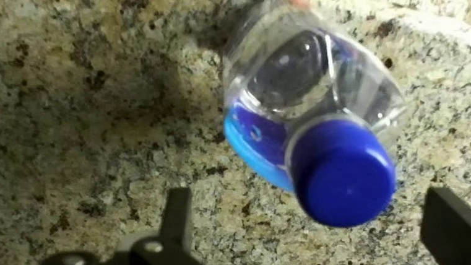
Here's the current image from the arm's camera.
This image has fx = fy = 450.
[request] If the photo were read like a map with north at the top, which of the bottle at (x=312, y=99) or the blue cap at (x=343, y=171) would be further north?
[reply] The bottle
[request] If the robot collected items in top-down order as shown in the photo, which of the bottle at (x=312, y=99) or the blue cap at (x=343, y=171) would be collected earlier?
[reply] The bottle
